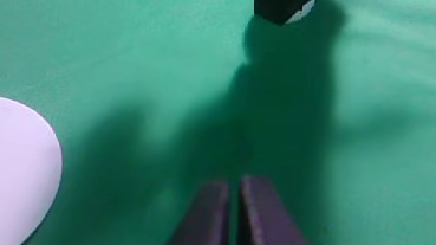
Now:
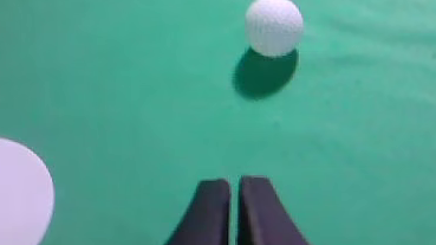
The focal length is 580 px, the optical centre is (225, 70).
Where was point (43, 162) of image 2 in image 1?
[49, 125]
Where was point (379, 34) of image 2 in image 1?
[389, 10]
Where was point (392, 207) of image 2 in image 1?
[394, 193]
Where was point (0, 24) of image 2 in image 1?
out of view
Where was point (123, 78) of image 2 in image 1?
[128, 39]
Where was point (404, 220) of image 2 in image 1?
[405, 206]
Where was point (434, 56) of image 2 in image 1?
out of view
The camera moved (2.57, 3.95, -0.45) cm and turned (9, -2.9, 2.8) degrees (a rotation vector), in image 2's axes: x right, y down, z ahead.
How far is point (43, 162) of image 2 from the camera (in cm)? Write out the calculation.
Same point in image 1: (49, 125)
Lens distortion: small
Without the rotation = (49, 125) rotated by (-9, 2.9, -2.8) degrees = (81, 226)
Disparity in y = 226 - 162 = 64 px
Pixels from centre = 226 - 70 = 156 px
Depth = (focal length × move down - pixels from centre × move ahead) / disparity = (580 × 3.95 - 156 × (-0.45)) / 64 = (2291 - (-70.2)) / 64 = 2361.2 / 64 = 36.9 cm
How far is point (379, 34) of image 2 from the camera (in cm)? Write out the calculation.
Same point in image 1: (389, 10)
Lens distortion: small
Without the rotation = (389, 10) rotated by (-9, 2.9, -2.8) degrees = (419, 92)
Disparity in y = 92 - 34 = 58 px
Pixels from centre = 92 - 70 = 22 px
Depth = (focal length × move down - pixels from centre × move ahead) / disparity = (580 × 3.95 - 22 × (-0.45)) / 58 = (2291 - (-9.9)) / 58 = 2300.9 / 58 = 39.7 cm
